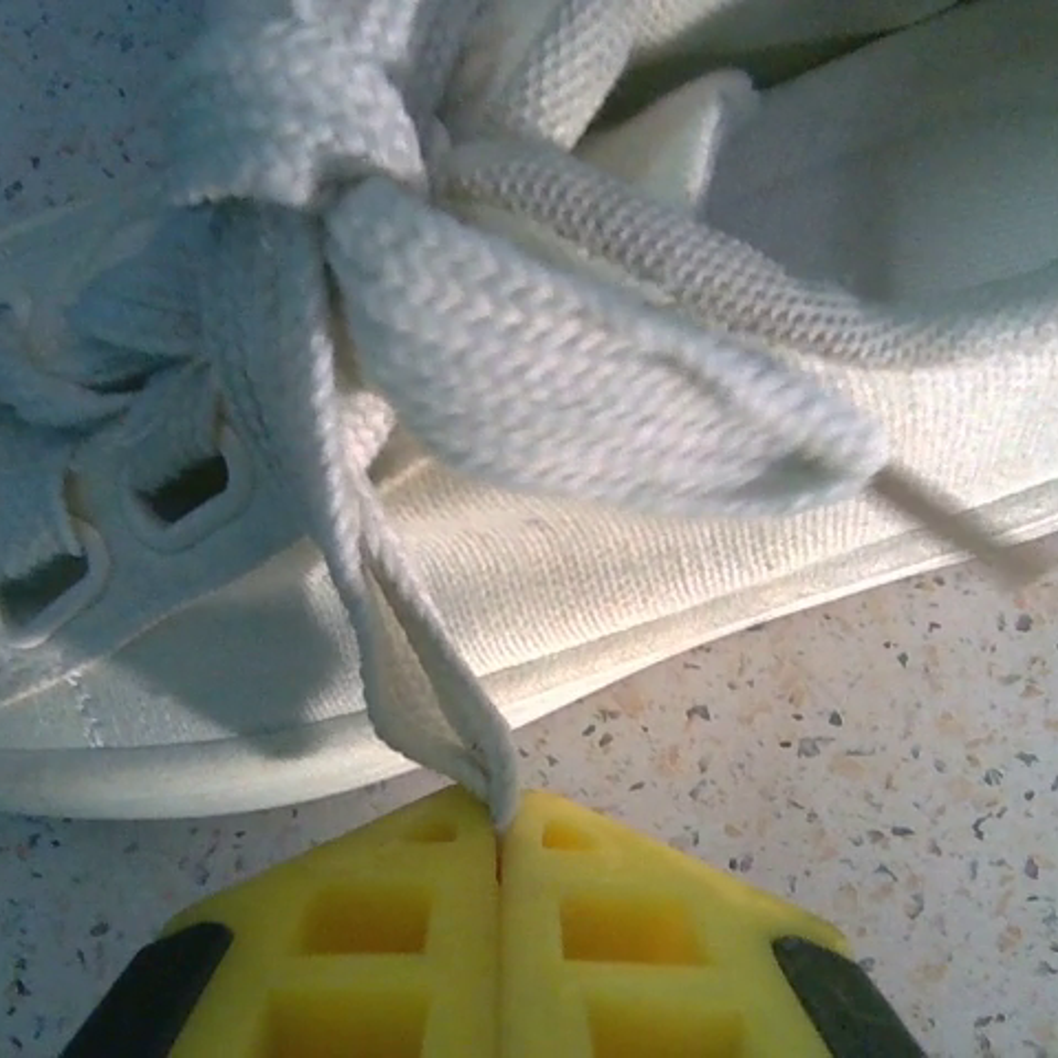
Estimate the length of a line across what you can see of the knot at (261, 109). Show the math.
True size ~ 1.7 cm
Edges: (173, 106), (409, 115)
Size in the image = sqrt((409 - 173)**2 + (115 - 106)**2) = 236 px
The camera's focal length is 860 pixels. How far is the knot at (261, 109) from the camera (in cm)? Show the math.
Distance from the camera = focal length * true size / size in the image = 860 * 1.7 / 236 = 6.2 cm
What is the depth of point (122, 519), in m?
0.10
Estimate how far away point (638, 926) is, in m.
0.07
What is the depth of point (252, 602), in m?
0.10
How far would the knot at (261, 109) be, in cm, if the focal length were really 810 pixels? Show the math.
Distance from the camera = focal length * true size / size in the image = 810 * 1.7 / 236 = 5.8 cm
